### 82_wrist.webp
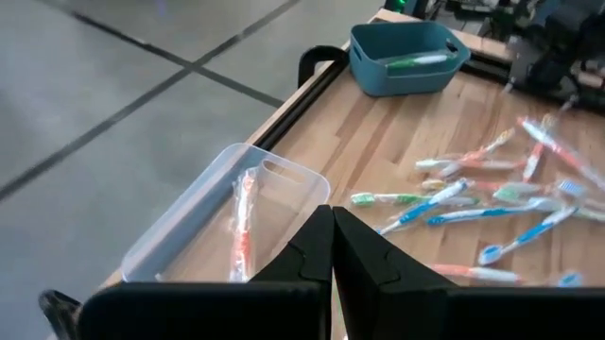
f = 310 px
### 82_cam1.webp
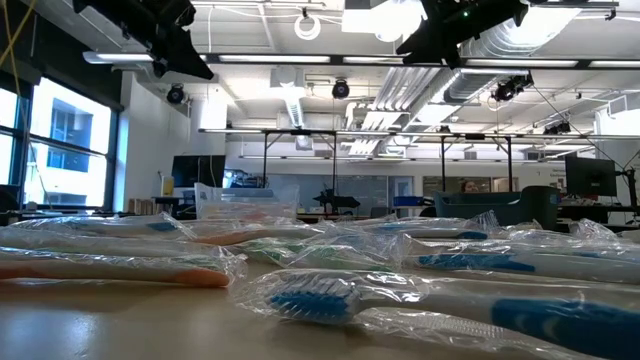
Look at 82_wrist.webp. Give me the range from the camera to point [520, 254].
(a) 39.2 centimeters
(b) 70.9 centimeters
(a) 39.2 centimeters
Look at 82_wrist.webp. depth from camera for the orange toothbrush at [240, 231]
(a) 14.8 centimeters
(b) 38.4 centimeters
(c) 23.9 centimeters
(b) 38.4 centimeters
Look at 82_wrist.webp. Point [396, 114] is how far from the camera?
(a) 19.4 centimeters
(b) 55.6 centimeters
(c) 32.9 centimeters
(b) 55.6 centimeters
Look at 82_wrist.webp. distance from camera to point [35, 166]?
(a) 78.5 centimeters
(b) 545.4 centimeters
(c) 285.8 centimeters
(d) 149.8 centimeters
(d) 149.8 centimeters
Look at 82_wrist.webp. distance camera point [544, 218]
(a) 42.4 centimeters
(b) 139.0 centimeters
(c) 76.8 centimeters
(a) 42.4 centimeters
